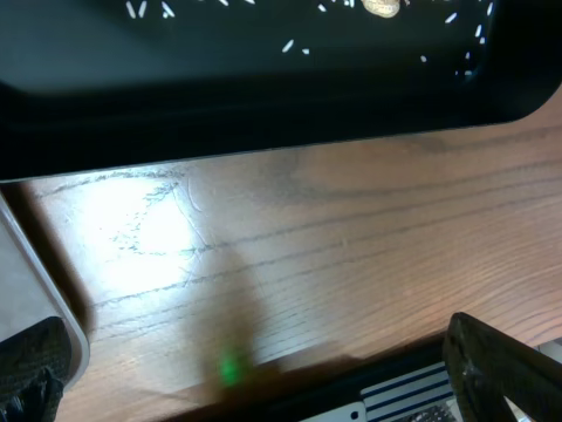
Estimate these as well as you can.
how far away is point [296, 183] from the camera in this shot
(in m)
0.224 m.

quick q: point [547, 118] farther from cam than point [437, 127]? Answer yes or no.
Yes.

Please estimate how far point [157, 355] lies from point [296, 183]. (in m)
0.154 m.

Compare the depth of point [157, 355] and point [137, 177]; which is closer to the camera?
Point [137, 177].

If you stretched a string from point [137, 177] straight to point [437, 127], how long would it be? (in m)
0.152 m.

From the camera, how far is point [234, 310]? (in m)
0.257 m.

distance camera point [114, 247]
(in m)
0.210 m.

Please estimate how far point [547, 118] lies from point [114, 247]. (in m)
0.277 m.

